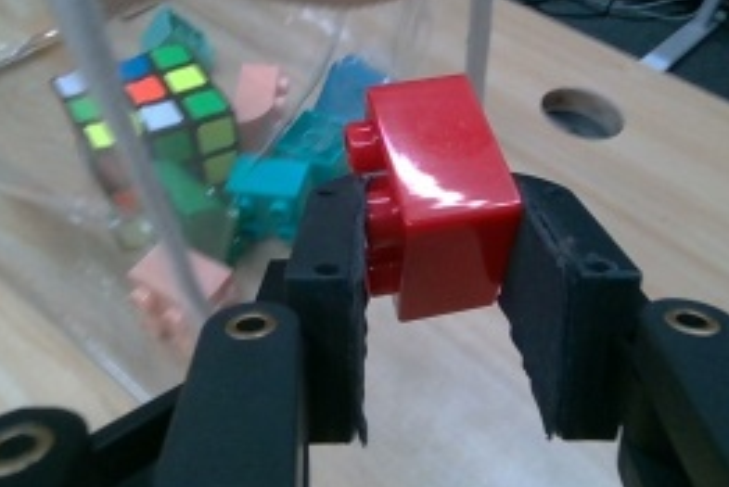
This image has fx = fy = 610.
- For my lab report, what is the width of the red block located at <421, 146> (centimeters)? Answer in a sentence.
- I'd put it at 2.3 cm.
- Whats the length of the red block located at <421, 146>
In centimeters, please. Tell me briefly.
- Probably 4.3 cm.
